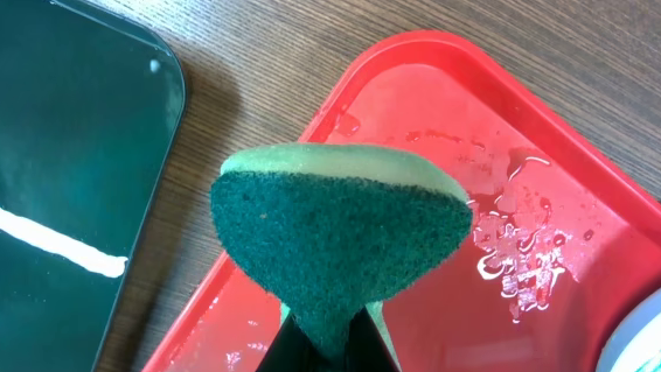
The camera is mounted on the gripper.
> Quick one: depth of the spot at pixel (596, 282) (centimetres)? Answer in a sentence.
From where the picture was taken, the spot at pixel (596, 282) is about 24.2 centimetres away.
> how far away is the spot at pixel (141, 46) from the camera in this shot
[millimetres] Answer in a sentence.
The spot at pixel (141, 46) is at a depth of 183 millimetres.
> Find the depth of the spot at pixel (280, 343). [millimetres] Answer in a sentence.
The spot at pixel (280, 343) has a depth from the camera of 71 millimetres.
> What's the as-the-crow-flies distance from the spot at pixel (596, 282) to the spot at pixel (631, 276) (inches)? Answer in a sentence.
The direct distance between the spot at pixel (596, 282) and the spot at pixel (631, 276) works out to 1.0 inches.
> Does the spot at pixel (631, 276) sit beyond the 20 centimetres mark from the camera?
Yes
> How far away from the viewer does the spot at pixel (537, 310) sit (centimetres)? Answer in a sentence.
The z-distance from the camera to the spot at pixel (537, 310) is 24.4 centimetres.
